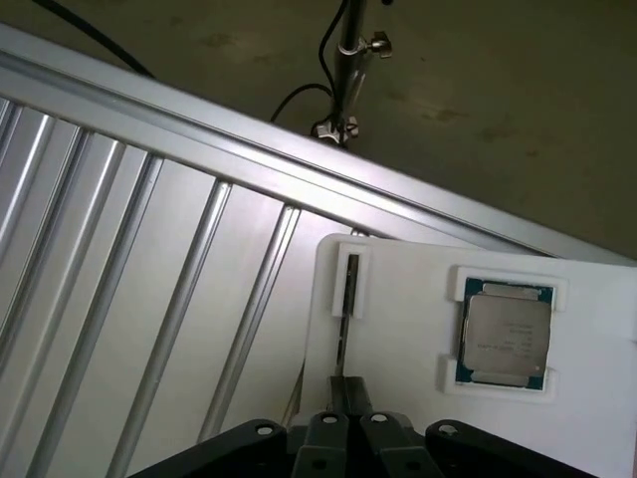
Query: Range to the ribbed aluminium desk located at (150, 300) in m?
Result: 0.212
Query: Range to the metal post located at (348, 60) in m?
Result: 0.407
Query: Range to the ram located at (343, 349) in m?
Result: 0.202
